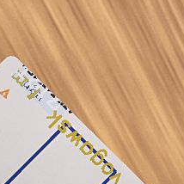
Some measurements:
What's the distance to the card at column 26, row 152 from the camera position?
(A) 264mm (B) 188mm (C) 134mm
C
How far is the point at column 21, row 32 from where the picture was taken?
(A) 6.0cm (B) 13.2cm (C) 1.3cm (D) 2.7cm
B
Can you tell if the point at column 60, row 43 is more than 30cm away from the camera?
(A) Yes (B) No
B
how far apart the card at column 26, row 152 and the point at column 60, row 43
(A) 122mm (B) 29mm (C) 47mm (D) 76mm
C
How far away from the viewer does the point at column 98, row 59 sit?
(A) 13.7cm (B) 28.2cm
A
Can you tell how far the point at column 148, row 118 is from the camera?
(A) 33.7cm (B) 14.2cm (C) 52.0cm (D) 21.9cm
B
